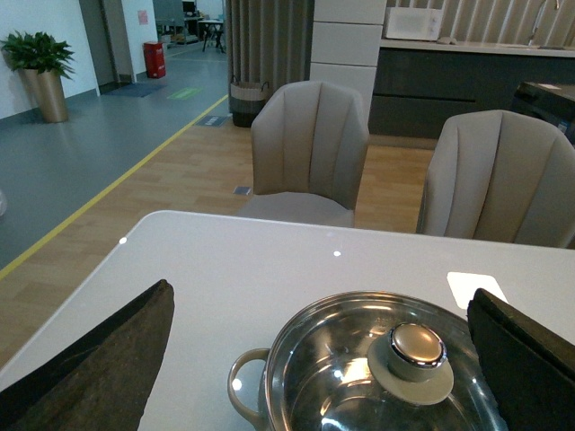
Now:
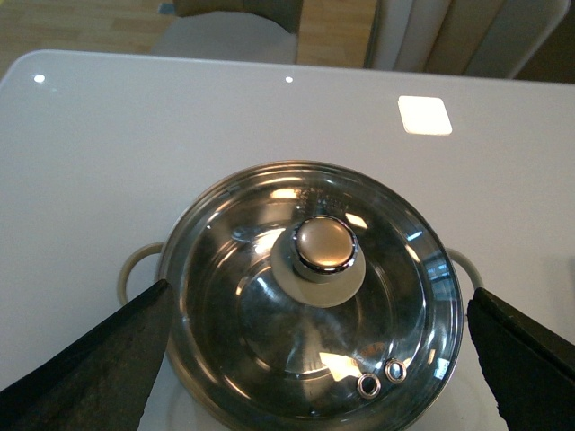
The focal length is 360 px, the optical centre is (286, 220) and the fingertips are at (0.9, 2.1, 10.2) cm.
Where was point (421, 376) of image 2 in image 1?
out of view
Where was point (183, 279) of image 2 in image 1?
[284, 387]
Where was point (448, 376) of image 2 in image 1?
out of view
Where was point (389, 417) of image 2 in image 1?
out of view
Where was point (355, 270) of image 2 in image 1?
[444, 375]
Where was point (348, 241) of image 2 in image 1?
[437, 343]
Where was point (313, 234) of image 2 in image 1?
[406, 334]
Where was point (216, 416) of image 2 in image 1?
out of view
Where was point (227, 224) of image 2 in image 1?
[322, 340]
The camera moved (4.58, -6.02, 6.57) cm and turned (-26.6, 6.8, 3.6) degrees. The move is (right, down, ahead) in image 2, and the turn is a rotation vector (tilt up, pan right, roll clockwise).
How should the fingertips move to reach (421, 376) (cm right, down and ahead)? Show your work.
In image 1: out of view, so can't triangulate
Depth: about 27.7 cm
Right of the camera = (x - centre x) * depth / focal length = (421 - 286) * 27.7 / 360 = 10.4 cm
Down from the camera = (y - centre y) * depth / focal length = (376 - 220) * 27.7 / 360 = 12.0 cm
From the fingertips = (right, down, depth) - fingertips = (10.4, 12.0, 27.7) - (0.9, 2.1, 10.2) = (9.5, 9.9, 17.5) cm
Between the fingers? no
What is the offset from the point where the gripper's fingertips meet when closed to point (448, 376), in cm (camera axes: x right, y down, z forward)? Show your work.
In image 1: out of view, so can't triangulate
Depth: about 27.6 cm
Right of the camera: about 12.6 cm
Down from the camera: about 12.1 cm
From the fingertips = (right, down, depth) - fingertips = (12.6, 12.1, 27.6) - (0.9, 2.1, 10.2) = (11.7, 10.0, 17.4) cm
Between the fingers? no
